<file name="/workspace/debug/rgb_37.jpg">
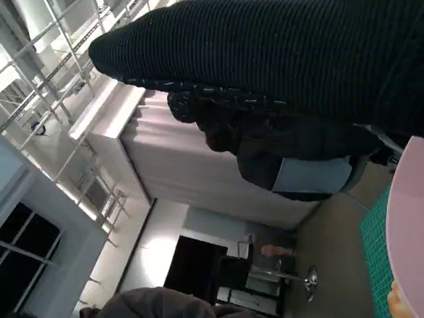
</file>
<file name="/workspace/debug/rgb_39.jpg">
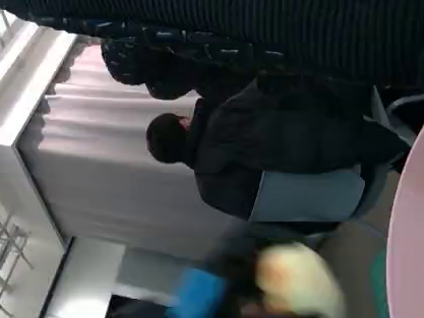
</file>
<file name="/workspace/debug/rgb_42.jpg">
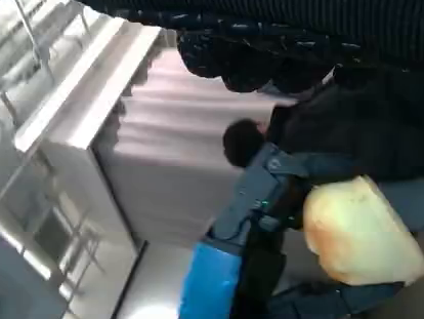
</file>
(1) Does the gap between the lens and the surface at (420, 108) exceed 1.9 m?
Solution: nope
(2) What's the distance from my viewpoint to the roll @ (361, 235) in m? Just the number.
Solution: 0.176
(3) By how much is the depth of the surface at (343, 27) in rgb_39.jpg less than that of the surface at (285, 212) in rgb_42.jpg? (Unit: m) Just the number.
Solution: 0.136
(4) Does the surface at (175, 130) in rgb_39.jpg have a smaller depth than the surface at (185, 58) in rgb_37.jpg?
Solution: nope
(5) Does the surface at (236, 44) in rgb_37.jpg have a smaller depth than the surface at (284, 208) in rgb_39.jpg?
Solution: yep
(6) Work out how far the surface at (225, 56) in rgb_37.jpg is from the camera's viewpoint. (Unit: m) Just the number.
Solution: 0.063
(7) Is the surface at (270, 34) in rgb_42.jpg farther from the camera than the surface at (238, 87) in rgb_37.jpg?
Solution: yep
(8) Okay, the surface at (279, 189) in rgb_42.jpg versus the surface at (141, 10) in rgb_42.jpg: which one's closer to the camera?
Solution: surface at (141, 10) in rgb_42.jpg
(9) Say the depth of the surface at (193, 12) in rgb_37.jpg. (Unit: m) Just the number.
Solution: 0.065
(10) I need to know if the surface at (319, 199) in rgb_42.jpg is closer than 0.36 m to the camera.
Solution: yep
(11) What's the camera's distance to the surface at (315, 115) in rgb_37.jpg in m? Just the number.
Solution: 0.061
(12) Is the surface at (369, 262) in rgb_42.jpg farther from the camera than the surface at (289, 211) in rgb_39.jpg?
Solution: nope
